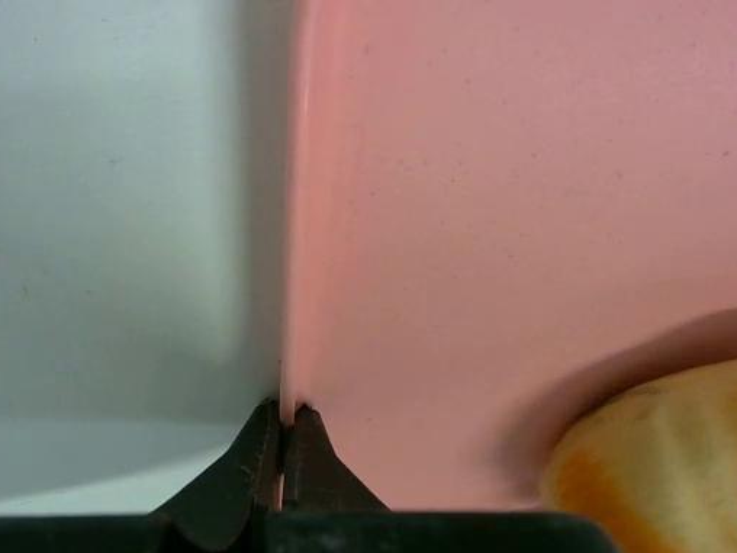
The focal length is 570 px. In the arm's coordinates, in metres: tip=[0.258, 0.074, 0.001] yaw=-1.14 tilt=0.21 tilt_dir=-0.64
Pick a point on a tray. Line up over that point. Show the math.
Tray: at (501, 216)
Going straight down, the gripper lands at: (287, 406)
Error right in the picture ≈ 0.049 m
Error up in the picture ≈ 0.051 m
Picture right, in the arm's axes = (cos(yaw), sin(yaw)) = (cos(-1.14), sin(-1.14)) = (0.418, -0.909)
Picture up, in the arm's axes = (-sin(yaw), cos(yaw)) = (0.909, 0.418)
Move = error right × picture right + error up × picture up = 0.049 × (0.418, -0.909) + 0.051 × (0.909, 0.418) = (0.067, -0.023) m
Goal = tip + move = (0.258, 0.074) + (0.067, -0.023) = (0.325, 0.051) m
Length of the move = √(0.067² + (-0.023)²) = 0.071 m
Lined up already (within 0.02 m)? 0.071 ≥ 0.02, so no
